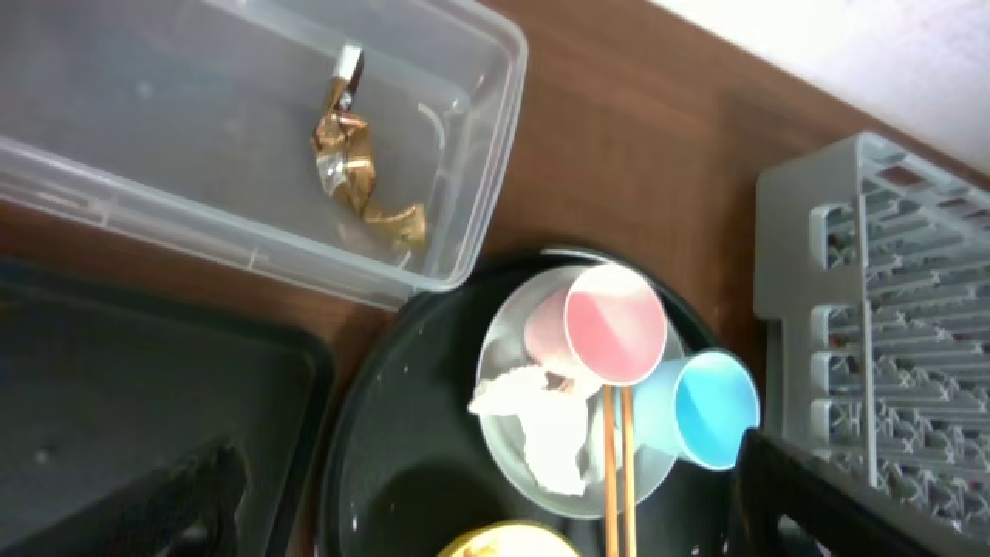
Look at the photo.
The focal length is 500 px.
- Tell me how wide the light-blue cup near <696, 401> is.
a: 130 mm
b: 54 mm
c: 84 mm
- c: 84 mm
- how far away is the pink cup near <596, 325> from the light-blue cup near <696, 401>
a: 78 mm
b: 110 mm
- b: 110 mm
